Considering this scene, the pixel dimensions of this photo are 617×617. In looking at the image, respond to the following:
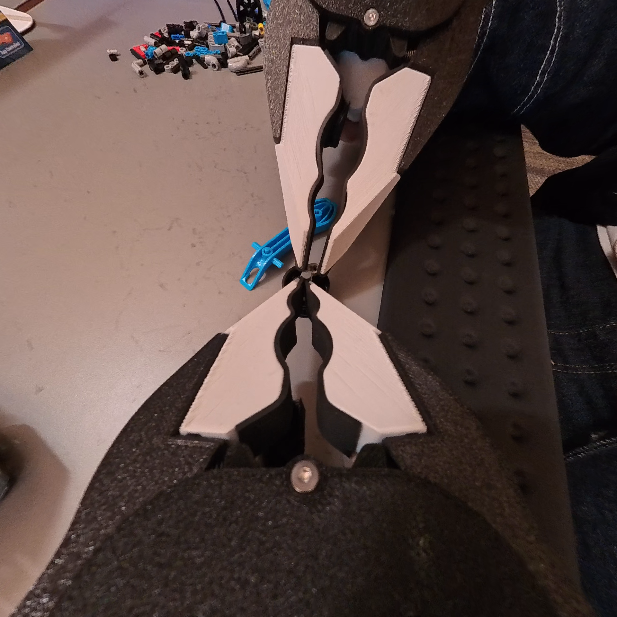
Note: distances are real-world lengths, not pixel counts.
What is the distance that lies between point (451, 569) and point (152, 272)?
20.9cm

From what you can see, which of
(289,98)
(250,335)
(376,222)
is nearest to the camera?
(250,335)

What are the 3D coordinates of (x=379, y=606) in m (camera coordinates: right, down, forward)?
(0.010, 0.043, 0.037)

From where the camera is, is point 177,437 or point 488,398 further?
point 488,398

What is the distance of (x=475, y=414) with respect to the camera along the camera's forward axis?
13.4cm

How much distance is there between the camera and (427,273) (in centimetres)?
16.8

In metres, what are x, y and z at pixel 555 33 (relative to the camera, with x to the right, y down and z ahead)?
(0.178, -0.198, 0.186)

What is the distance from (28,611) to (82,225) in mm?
237

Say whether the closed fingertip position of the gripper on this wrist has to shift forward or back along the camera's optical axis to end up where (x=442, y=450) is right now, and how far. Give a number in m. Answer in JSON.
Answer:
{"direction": "back", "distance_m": 0.093}

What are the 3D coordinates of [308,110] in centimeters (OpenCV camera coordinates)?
(0.0, -9.4, 12.3)

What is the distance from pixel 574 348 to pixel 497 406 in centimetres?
18.5

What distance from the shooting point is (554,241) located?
300 mm

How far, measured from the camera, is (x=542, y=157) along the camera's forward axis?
1.186 meters

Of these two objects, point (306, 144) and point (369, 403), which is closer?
point (369, 403)

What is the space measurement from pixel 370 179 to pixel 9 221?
0.893ft

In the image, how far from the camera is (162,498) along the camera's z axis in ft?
0.158

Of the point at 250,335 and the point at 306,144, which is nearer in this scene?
the point at 250,335

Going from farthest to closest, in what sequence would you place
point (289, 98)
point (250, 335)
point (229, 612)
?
point (289, 98) > point (250, 335) > point (229, 612)

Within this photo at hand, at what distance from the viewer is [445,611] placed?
0.121 feet

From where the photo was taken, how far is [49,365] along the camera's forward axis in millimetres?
159

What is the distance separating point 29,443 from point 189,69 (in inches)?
14.33

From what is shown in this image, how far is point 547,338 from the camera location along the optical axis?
152 mm

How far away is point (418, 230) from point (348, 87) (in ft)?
0.313

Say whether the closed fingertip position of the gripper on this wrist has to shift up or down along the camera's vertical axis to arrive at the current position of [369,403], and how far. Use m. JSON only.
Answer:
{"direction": "down", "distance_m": 0.040}

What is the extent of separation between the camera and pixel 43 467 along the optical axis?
0.138 metres

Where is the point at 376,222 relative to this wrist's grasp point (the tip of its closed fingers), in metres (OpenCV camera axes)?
(0.055, -0.055, 0.056)

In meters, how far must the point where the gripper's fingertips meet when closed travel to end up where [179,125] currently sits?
0.229
